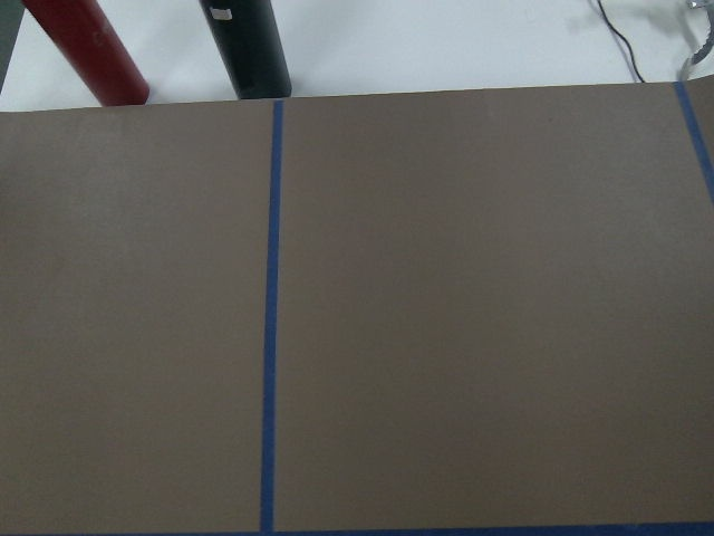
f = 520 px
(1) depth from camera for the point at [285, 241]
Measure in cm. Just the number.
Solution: 46
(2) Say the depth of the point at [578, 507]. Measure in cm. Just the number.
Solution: 37
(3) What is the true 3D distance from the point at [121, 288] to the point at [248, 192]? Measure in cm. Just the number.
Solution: 14
